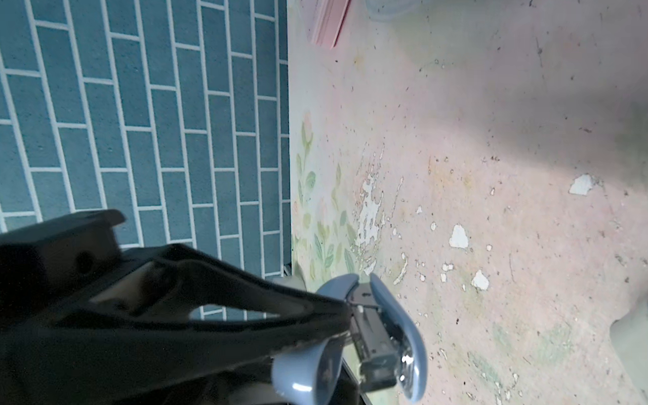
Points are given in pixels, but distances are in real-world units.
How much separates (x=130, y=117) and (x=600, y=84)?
66.5cm

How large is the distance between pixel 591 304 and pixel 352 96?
320 mm

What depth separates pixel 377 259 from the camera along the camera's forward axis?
37.1 centimetres

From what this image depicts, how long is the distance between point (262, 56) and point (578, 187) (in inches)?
24.67

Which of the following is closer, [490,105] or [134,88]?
[490,105]

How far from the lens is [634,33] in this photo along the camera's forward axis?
133 mm

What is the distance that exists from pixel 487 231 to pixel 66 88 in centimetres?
64.4

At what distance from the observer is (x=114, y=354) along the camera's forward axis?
9.5 cm

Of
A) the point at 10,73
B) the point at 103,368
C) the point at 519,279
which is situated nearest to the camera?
the point at 103,368

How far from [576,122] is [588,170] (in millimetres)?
24

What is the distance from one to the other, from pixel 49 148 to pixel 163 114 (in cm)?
16.0

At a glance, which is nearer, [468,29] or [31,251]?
[31,251]

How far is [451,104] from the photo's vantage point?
0.811ft

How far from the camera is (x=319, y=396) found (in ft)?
0.345

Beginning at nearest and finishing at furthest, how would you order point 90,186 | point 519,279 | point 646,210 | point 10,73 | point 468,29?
point 646,210
point 519,279
point 468,29
point 10,73
point 90,186

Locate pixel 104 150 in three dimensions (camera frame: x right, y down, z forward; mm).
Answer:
(-337, -72, 647)

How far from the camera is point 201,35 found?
653 mm

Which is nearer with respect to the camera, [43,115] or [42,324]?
[42,324]

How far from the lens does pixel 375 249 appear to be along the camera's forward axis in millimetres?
373

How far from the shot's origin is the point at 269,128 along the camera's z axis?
72.1 centimetres

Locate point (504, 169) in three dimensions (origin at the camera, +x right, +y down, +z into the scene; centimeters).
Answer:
(11.5, -1.9, 20.1)

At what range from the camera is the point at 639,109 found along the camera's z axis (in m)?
0.130

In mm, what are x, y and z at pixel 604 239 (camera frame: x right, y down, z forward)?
(138, 16, 143)
